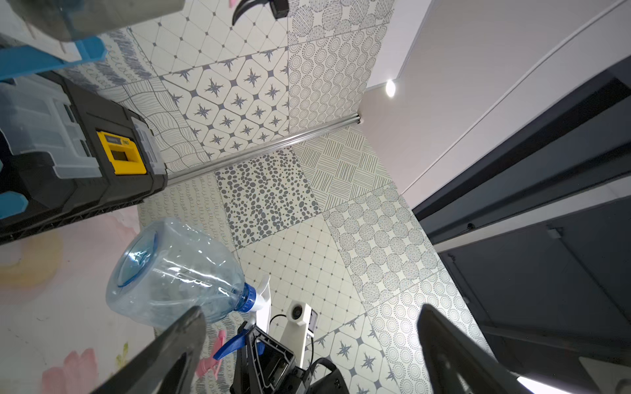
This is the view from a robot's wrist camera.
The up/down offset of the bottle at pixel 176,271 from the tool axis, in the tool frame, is 55 millimeters down.
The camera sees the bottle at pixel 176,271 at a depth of 190 millimeters.
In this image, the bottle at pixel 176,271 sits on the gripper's left.
